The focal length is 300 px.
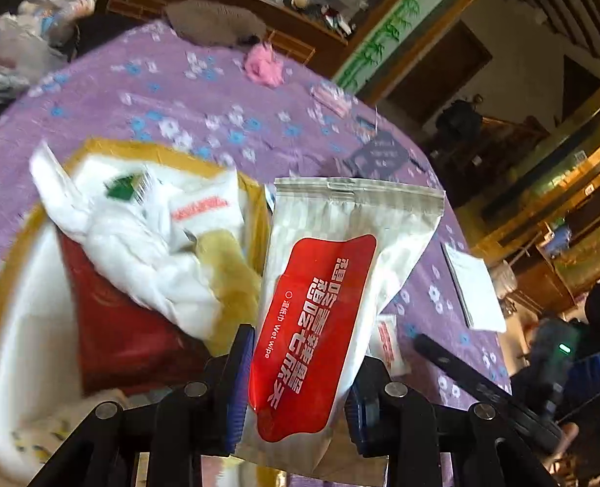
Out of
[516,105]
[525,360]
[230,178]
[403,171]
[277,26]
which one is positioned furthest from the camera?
[516,105]

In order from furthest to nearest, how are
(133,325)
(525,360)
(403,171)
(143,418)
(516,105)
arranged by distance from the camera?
(516,105) > (525,360) > (403,171) > (133,325) > (143,418)

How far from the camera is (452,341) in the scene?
0.402 m

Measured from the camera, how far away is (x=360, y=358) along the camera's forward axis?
0.088m

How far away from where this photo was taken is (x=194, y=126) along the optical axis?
0.344 metres

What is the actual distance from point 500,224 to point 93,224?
2420 mm

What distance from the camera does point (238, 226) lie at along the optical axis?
238 millimetres

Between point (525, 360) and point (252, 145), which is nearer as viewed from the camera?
point (252, 145)

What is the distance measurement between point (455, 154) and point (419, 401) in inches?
145.57

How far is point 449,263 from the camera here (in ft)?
1.762

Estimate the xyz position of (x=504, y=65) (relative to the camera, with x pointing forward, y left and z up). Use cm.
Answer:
(347.3, -337.2, 301.6)

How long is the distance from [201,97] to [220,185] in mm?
234

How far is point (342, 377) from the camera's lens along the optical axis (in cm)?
8.5

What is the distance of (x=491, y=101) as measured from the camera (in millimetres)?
3832

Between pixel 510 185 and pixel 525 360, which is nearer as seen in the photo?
pixel 510 185

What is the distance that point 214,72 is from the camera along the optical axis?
0.467 metres

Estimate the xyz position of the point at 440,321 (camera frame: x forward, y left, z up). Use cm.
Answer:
(41.6, -21.6, -11.6)

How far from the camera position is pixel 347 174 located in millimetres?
484

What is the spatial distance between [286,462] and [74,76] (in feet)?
1.490

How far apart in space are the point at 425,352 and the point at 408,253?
19.0 cm

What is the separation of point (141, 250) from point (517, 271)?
9.702ft

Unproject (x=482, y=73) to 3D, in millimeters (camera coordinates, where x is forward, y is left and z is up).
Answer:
(3717, -2999, 2855)
